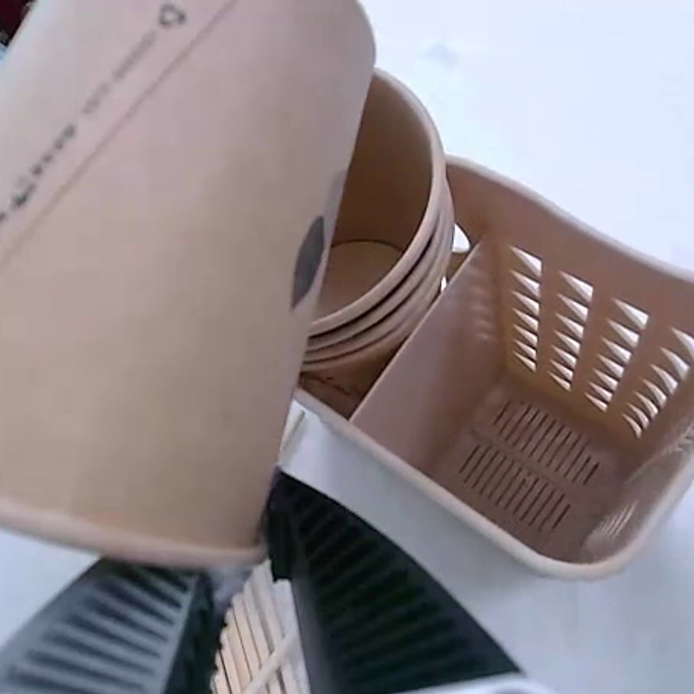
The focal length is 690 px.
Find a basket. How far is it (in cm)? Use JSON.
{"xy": [576, 373], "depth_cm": 25.1}
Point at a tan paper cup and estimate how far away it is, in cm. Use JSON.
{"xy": [66, 361], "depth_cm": 12.1}
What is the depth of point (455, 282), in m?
0.20
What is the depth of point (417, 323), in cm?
19.4
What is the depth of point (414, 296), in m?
0.18
